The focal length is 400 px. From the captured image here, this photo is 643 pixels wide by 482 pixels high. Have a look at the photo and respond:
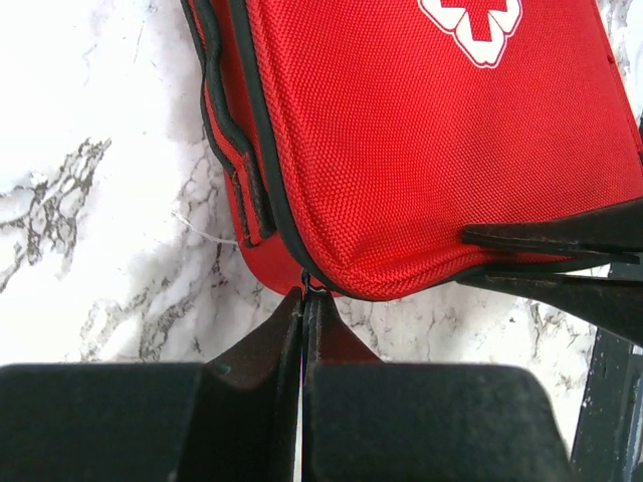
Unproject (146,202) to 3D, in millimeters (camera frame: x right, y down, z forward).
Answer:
(-92, -23, 201)

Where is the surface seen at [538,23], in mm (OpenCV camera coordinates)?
(113, -118, 206)

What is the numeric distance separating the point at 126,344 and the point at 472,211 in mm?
170

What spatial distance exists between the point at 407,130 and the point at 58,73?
174mm

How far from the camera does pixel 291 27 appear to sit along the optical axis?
0.131 m

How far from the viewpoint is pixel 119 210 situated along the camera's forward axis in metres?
0.195

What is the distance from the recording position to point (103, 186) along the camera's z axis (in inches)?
7.64

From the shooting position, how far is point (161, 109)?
0.210 metres

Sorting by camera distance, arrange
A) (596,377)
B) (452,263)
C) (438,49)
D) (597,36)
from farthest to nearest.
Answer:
1. (596,377)
2. (597,36)
3. (438,49)
4. (452,263)

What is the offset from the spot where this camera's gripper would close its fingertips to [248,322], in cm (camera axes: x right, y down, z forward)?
(-3.4, 2.3, 6.4)

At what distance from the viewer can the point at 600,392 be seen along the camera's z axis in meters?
0.318

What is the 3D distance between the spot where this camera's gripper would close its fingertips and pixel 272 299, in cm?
7.5

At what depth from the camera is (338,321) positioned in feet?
0.347

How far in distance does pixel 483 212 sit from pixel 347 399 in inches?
5.79

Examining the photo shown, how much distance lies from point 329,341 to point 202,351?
0.132 metres

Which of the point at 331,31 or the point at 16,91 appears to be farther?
the point at 16,91

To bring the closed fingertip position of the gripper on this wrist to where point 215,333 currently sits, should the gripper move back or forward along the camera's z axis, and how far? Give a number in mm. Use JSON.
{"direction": "forward", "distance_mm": 56}

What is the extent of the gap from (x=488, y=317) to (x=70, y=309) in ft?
0.842

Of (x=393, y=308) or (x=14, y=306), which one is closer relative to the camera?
(x=14, y=306)

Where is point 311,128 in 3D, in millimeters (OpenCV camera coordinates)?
(-4, -38, 127)

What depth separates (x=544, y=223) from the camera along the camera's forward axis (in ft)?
0.423

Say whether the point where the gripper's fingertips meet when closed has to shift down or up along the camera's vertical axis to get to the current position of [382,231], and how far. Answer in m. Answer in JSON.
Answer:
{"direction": "up", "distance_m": 0.023}

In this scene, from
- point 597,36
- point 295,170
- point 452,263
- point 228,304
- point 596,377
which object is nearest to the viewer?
point 295,170

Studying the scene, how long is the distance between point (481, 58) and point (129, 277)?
197mm

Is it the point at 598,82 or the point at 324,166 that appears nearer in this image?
the point at 324,166

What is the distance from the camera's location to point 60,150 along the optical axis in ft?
0.619

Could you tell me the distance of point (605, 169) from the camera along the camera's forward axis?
21.1 centimetres
